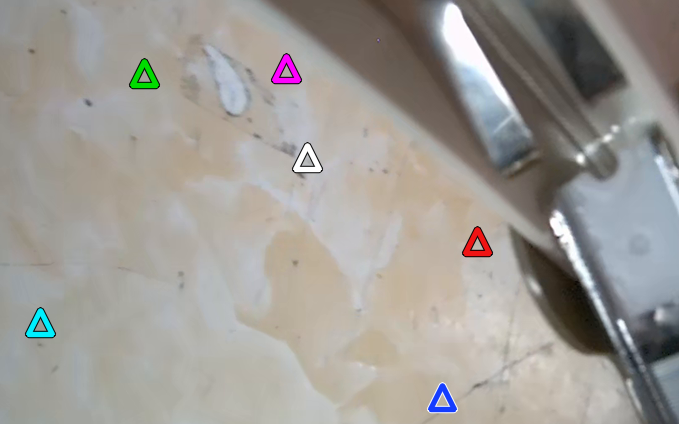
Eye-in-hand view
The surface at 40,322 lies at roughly 20.3cm from the camera.
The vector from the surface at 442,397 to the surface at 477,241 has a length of 3.0cm.
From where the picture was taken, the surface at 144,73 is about 15.9cm away.
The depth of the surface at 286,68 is 12.8cm.
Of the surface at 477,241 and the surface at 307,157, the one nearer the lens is the surface at 477,241.
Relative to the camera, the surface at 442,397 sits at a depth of 10.6cm.
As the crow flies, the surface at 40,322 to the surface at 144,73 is 8.6cm.
